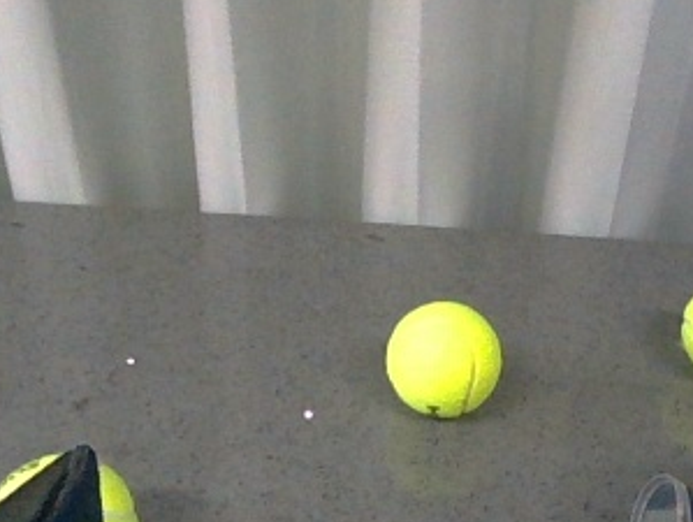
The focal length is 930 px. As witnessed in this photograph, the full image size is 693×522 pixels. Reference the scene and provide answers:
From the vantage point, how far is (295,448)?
52.3 centimetres

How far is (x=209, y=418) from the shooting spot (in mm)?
544

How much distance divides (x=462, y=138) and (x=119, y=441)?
0.350 metres

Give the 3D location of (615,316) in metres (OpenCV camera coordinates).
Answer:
(0.194, 0.040, 0.657)

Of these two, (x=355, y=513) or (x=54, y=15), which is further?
(x=54, y=15)

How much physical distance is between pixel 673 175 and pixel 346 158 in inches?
10.16

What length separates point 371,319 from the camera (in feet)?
2.120

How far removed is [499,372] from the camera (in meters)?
0.542

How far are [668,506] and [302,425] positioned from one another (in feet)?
0.727

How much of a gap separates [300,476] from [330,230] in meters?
0.293

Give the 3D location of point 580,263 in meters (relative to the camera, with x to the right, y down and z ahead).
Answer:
(0.186, 0.002, 0.726)

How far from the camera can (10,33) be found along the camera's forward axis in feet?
2.346

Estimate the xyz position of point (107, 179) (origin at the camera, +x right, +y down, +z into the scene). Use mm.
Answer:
(-198, -67, 784)

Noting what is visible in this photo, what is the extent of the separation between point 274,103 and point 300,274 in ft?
0.447

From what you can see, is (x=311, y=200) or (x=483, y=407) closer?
(x=483, y=407)

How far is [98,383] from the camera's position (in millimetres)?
570

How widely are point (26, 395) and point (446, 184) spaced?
353 mm

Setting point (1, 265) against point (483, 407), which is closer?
point (483, 407)

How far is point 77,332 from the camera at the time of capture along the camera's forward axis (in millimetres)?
618

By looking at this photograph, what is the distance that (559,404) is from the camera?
56.5cm

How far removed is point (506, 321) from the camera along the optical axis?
2.128 ft
